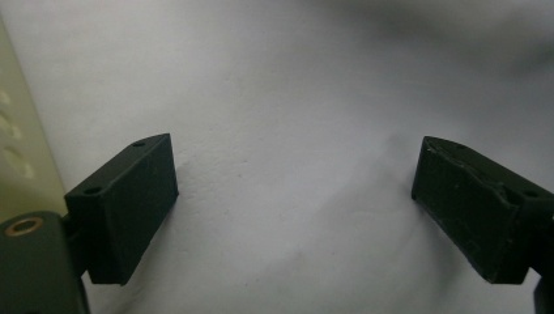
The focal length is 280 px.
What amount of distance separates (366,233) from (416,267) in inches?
0.73

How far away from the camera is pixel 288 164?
10.6 cm

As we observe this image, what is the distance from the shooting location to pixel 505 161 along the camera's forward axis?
109 mm

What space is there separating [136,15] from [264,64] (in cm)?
7.0

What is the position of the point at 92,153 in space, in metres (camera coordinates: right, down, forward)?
(-0.069, -0.001, 0.106)

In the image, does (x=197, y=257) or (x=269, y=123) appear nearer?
(x=197, y=257)

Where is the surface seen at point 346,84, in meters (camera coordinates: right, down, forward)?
(0.031, -0.032, 0.124)

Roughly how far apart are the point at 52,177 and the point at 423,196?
0.390ft

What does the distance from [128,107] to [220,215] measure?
60mm

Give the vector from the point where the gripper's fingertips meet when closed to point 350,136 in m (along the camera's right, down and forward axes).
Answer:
(0.024, -0.003, 0.005)

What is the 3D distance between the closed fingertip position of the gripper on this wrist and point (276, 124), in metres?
0.011

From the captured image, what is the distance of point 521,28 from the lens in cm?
14.0

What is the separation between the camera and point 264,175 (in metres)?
0.104

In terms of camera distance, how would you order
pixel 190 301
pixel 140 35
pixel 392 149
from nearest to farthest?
pixel 190 301 < pixel 392 149 < pixel 140 35

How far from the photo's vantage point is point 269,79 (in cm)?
12.4

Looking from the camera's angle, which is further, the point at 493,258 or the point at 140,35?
the point at 140,35

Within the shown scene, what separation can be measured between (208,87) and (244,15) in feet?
0.156

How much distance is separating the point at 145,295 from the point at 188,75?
0.282ft

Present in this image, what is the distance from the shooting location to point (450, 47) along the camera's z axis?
0.441 feet

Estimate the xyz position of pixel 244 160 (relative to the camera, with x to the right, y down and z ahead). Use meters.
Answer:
(-0.012, 0.001, 0.106)

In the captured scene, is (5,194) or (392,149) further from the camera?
(392,149)

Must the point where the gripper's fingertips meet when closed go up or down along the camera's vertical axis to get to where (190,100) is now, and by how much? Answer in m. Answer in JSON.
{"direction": "up", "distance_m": 0.019}

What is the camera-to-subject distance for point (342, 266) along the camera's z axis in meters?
0.091

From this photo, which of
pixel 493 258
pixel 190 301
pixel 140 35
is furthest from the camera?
pixel 140 35

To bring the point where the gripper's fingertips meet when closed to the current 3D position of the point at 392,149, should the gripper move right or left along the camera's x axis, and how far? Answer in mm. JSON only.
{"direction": "right", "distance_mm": 40}

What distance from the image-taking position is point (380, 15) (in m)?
0.143

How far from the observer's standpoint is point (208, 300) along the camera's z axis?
8.5 centimetres
